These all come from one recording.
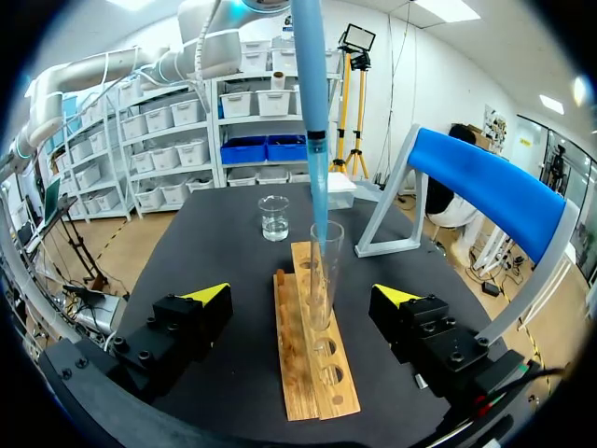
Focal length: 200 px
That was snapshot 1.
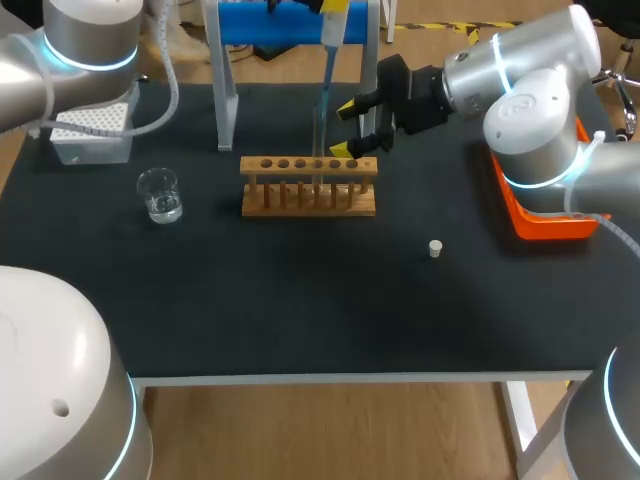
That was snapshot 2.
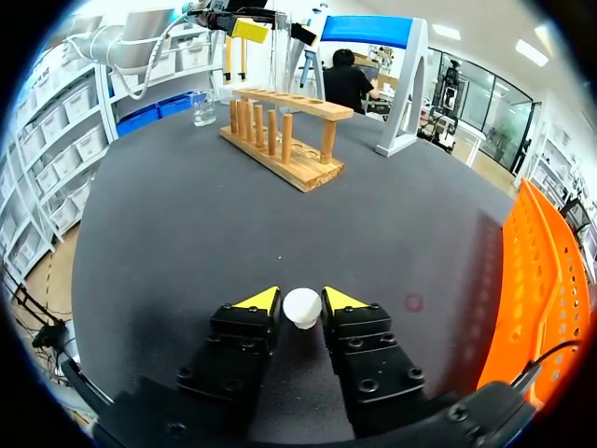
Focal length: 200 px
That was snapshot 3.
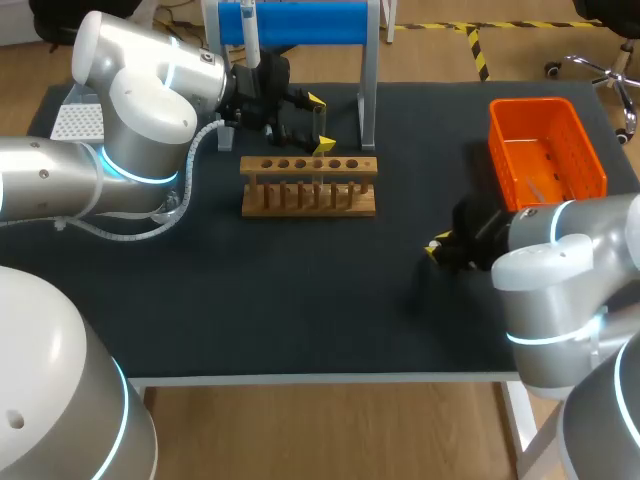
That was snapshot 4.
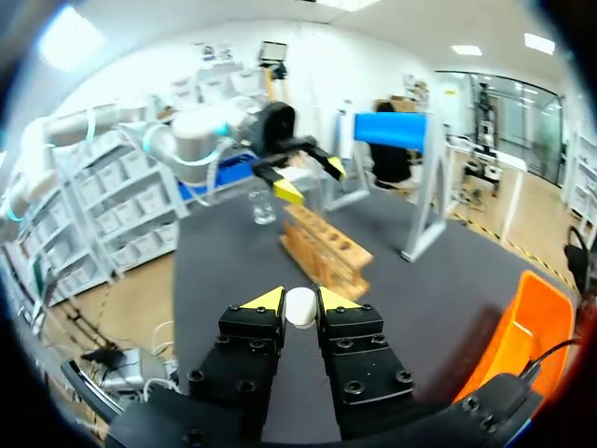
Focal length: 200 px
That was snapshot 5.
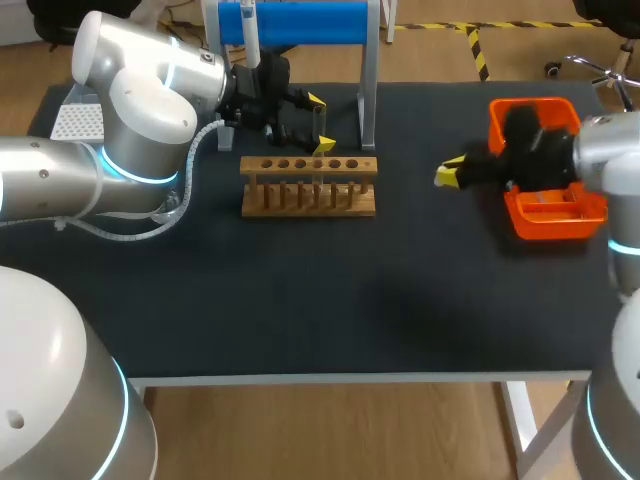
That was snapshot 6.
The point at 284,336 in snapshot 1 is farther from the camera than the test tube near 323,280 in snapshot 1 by 9.3 centimetres.
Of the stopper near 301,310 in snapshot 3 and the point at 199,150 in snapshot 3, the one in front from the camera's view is the stopper near 301,310 in snapshot 3.
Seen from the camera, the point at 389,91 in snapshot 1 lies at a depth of 196.0 centimetres.
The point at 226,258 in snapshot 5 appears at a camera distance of 46.2 centimetres.
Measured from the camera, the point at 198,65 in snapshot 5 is 156.6 centimetres away.
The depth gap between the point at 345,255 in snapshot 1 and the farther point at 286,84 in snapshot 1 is 123.6 centimetres.
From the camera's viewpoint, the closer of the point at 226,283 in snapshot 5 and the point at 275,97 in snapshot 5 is the point at 226,283 in snapshot 5.
